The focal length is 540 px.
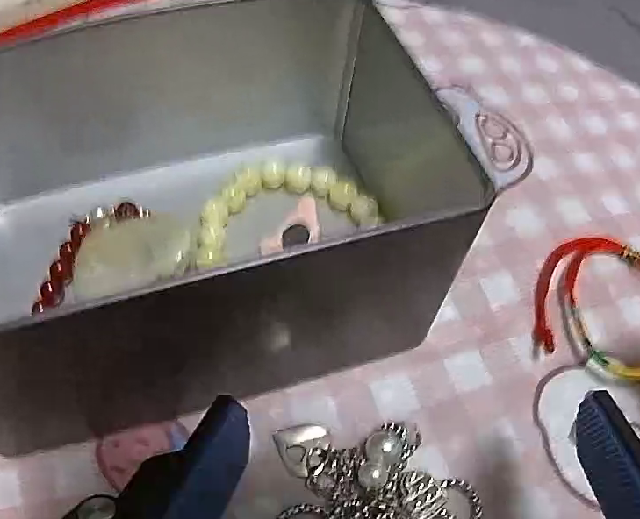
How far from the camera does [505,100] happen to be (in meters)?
0.236

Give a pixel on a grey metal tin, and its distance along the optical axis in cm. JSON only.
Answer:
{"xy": [164, 323], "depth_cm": 10.3}

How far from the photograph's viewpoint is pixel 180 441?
0.467 feet

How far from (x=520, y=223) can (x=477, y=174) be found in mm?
90

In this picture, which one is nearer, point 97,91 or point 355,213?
point 97,91

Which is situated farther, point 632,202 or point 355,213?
point 632,202

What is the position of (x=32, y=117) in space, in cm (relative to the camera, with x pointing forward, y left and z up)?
(15.4, 9.4, 4.4)

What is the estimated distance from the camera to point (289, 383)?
0.150 meters

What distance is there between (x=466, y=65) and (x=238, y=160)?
127 millimetres

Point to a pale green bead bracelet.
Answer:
(278, 178)

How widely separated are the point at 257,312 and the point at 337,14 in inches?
4.02

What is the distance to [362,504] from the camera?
0.134 metres

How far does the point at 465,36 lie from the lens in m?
0.265

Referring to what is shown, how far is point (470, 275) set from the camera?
7.01 inches

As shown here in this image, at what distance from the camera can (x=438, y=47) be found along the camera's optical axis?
255mm

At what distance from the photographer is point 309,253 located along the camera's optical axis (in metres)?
0.099

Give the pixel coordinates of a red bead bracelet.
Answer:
(61, 266)

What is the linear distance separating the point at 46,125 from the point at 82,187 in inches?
1.26

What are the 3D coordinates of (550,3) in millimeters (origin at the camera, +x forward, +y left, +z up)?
(707, -337, 396)

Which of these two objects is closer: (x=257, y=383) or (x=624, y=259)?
(x=257, y=383)
